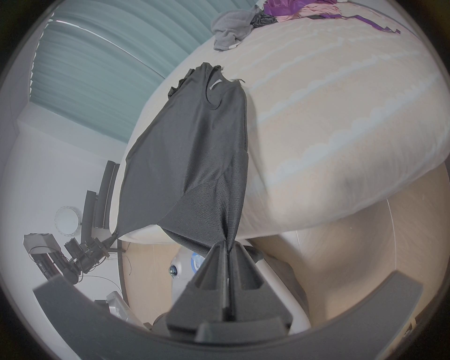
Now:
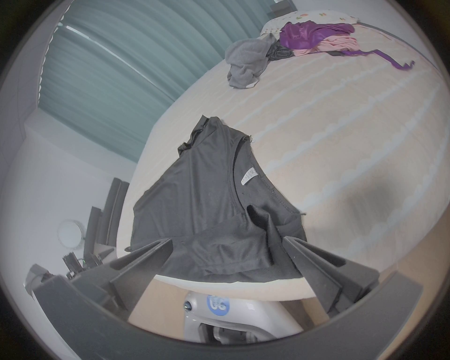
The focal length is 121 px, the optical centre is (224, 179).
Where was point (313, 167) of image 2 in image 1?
[280, 85]
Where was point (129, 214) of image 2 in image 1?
[119, 185]
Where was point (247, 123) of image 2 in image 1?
[225, 71]
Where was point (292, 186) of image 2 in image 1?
[259, 101]
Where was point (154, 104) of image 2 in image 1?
[145, 82]
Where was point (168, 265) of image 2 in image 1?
[145, 212]
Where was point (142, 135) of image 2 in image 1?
[133, 115]
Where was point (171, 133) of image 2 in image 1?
[160, 101]
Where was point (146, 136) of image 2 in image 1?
[138, 116]
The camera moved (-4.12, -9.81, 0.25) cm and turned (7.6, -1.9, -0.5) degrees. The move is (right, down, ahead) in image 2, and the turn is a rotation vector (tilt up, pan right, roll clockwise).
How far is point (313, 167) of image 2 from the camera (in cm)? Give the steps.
In image 1: (280, 85)
Lens distortion: too large to triangulate
Depth by eye ≈ 14.8 cm
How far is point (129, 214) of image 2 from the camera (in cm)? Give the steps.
In image 1: (119, 185)
Lens distortion: too large to triangulate
Depth by eye ≈ 59.5 cm
